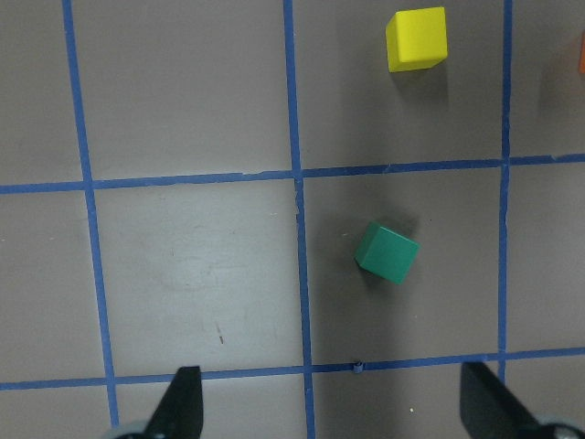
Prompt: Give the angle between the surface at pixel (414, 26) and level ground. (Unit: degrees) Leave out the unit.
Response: 2

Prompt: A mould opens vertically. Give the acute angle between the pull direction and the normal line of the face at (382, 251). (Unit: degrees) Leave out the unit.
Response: 7

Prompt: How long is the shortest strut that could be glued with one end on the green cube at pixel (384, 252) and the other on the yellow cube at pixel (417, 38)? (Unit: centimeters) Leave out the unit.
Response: 16.3

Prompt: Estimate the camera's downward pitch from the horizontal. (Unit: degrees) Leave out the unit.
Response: 82

